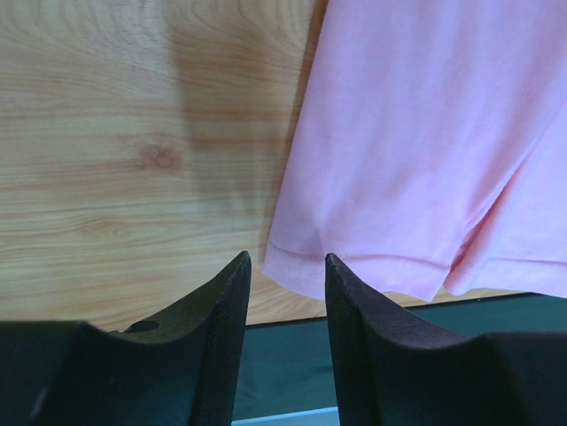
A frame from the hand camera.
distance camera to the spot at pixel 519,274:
20 centimetres
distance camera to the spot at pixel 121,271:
17 centimetres
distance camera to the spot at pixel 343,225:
17 centimetres
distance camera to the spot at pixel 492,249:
19 centimetres
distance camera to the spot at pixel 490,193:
17 centimetres
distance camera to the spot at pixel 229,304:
9 centimetres
